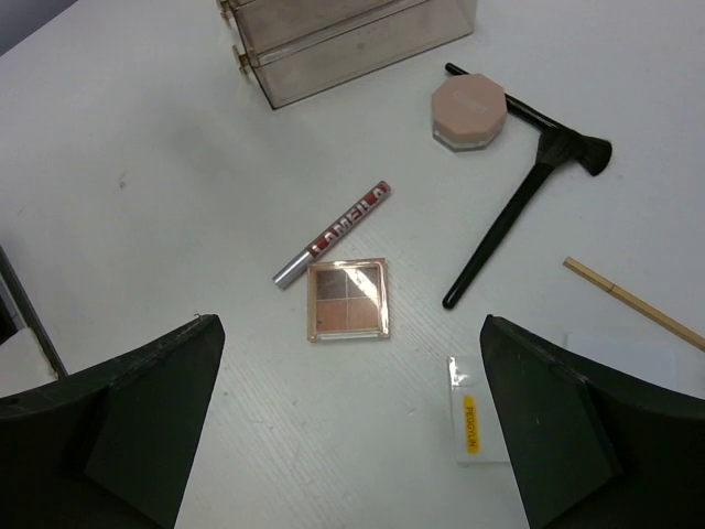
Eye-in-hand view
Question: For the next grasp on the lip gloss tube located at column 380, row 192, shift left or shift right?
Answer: Easy: right.

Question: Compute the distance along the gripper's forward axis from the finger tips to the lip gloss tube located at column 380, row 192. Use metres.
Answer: The lip gloss tube located at column 380, row 192 is 0.219 m ahead.

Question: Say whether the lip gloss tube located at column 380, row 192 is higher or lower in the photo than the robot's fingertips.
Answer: The lip gloss tube located at column 380, row 192 is higher in the photo.

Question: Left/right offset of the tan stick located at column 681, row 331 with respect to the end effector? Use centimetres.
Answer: It's 24.6 cm to the right.

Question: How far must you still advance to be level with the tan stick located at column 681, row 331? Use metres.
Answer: Roughly 0.090 m.

